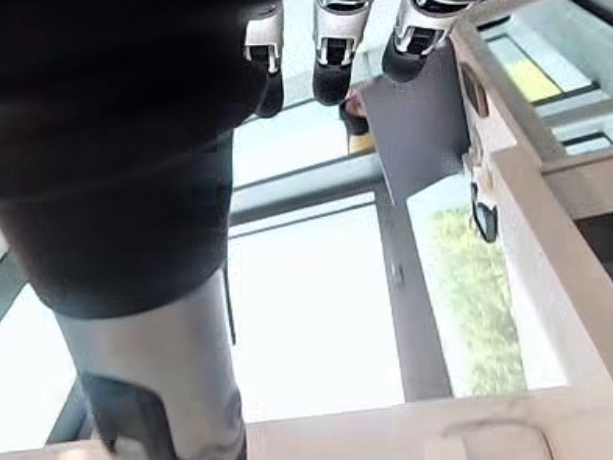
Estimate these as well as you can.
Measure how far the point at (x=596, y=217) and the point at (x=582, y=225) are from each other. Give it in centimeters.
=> Roughly 2.2 cm
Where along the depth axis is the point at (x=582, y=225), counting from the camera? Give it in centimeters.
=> Roughly 63.8 cm
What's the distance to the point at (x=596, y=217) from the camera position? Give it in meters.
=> Roughly 0.644 m
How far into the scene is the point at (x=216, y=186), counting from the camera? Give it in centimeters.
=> Roughly 6.8 cm
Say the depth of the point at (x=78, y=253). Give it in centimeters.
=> Roughly 5.8 cm
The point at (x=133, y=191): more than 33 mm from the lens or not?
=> Yep
